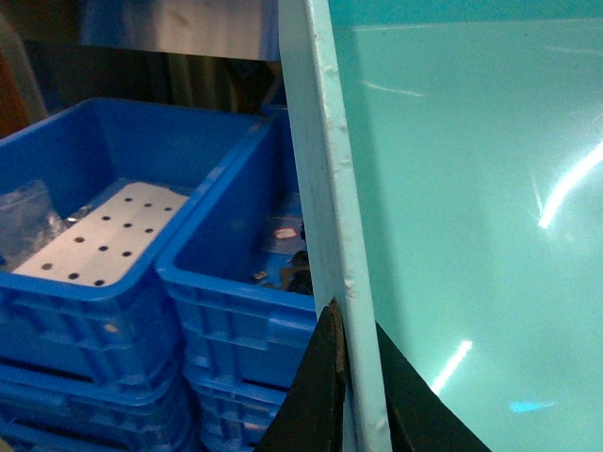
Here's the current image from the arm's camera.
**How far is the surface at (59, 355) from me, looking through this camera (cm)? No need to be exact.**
40 cm.

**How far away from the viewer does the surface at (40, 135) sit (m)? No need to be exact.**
0.57 m.

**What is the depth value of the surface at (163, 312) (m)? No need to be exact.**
0.37 m.

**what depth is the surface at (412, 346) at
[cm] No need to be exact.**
16 cm.

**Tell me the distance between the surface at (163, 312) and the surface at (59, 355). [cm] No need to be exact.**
13 cm.

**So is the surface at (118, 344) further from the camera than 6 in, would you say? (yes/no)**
Yes.

